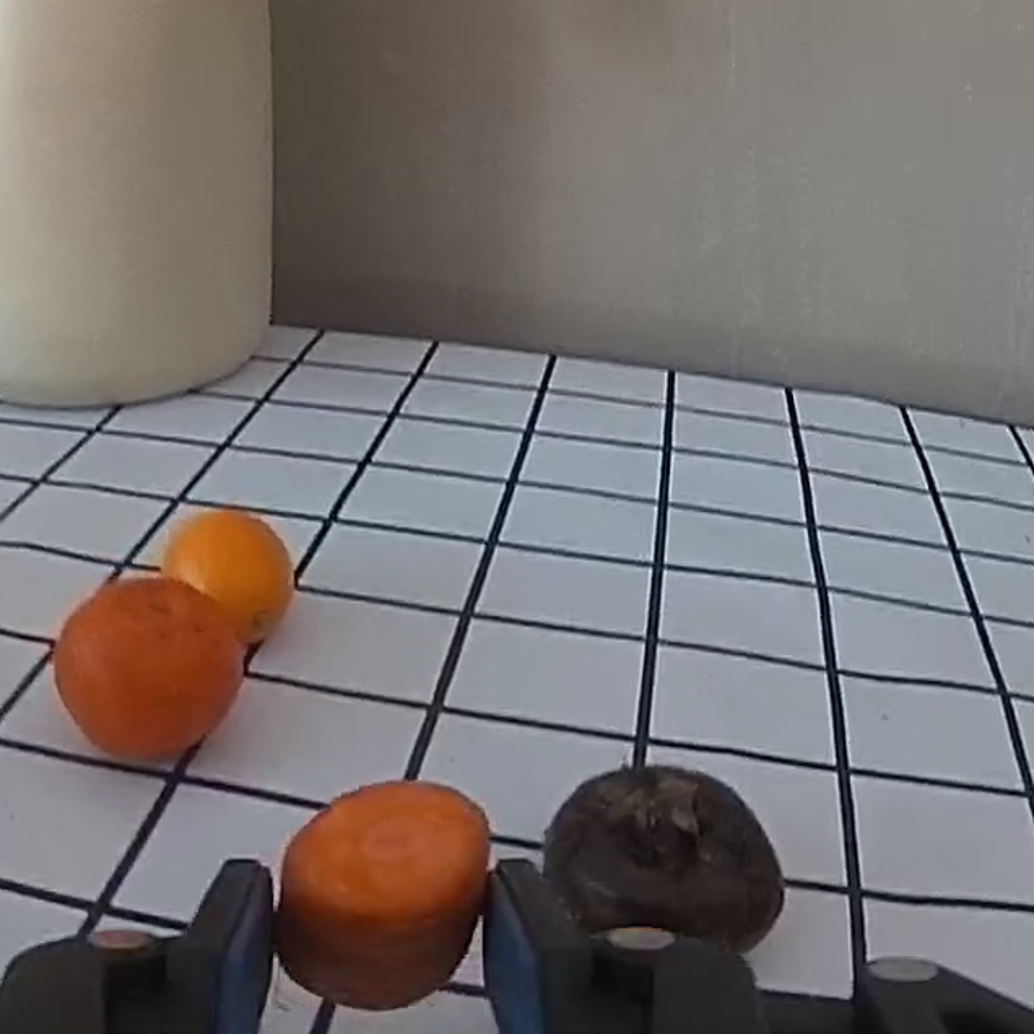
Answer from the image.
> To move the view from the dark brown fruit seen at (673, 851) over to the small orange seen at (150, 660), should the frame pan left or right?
left
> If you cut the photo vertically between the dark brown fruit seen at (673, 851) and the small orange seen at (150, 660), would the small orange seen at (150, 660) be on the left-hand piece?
yes
